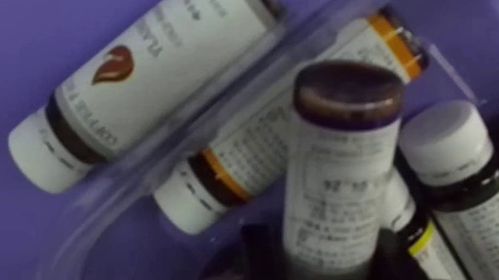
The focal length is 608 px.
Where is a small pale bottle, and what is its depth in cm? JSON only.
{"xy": [343, 188], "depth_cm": 13.5}
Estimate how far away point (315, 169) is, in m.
0.135
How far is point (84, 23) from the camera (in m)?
0.164
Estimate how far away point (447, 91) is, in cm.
17.3
